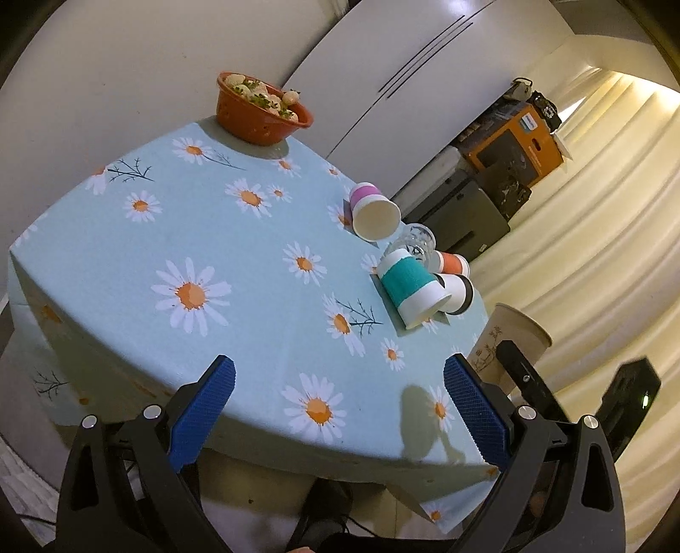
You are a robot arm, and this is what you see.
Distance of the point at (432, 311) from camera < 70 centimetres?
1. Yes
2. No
1
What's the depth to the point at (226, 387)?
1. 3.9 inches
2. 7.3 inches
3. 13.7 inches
1
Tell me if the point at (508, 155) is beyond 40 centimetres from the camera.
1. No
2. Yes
2
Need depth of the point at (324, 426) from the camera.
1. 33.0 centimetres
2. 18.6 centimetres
2
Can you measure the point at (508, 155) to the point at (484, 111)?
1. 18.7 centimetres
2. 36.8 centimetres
2
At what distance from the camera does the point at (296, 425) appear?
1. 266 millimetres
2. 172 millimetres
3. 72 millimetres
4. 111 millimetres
2
